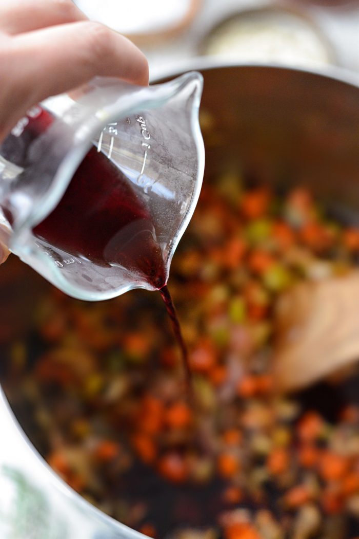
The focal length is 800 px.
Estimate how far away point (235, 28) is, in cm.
32.8
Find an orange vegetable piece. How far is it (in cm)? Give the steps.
Pixel: (173, 468)
Edges: (162, 457), (185, 479)
Size in the image = √((185 − 162)² + (479 − 457)²) = 32 px
Real size ≈ 1.2 cm
Depth = focal length × real size / size in the image = 800 × 1.2 / 32 = 30.0 cm
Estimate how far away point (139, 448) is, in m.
0.296
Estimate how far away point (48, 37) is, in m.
0.190
